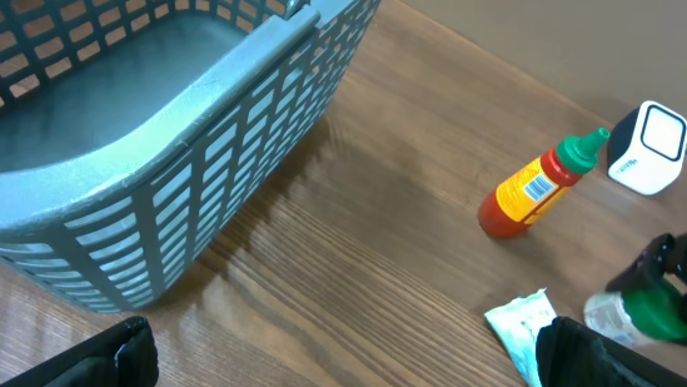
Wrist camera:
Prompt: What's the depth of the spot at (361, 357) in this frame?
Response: 39.0 centimetres

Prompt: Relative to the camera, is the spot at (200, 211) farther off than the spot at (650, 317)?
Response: Nope

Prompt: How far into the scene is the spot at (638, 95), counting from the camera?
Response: 68.0 centimetres

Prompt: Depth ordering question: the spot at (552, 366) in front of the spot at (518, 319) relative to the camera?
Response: Yep

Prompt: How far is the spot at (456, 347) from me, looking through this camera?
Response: 42.0 centimetres

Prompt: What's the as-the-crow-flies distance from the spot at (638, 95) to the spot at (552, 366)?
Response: 77.3 centimetres

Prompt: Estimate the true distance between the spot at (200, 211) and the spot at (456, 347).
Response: 30.3 centimetres

